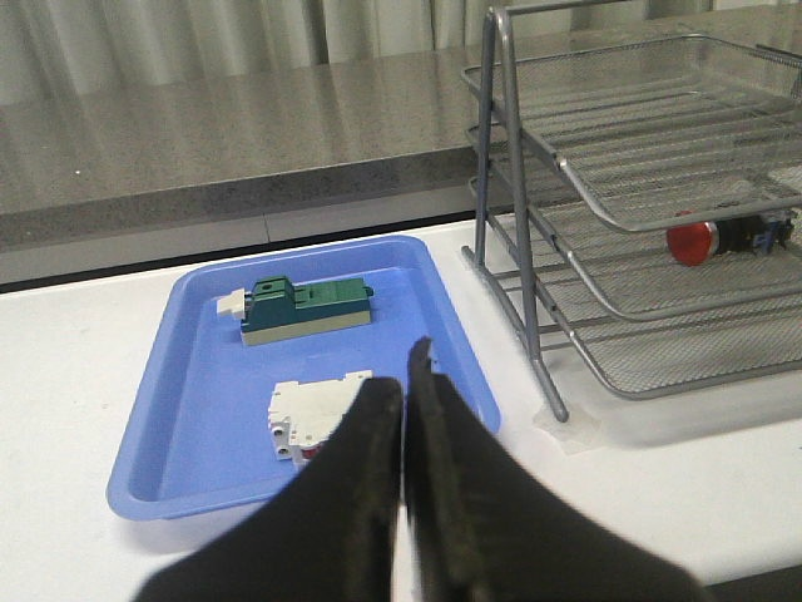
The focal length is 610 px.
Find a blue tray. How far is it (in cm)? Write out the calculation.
Location: (196, 448)
Edges: (132, 414), (456, 317)
Size in pixels = √((456 - 132)² + (414 - 317)²) = 338 px
Physical size ≈ 26.7 cm
Depth = focal length × physical size / size in pixels = 610 × 26.7 / 338 = 48.2 cm
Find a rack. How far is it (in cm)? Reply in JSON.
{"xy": [614, 144], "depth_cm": 49.4}
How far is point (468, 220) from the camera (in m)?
0.77
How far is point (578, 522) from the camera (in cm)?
6.9
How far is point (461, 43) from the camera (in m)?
1.21
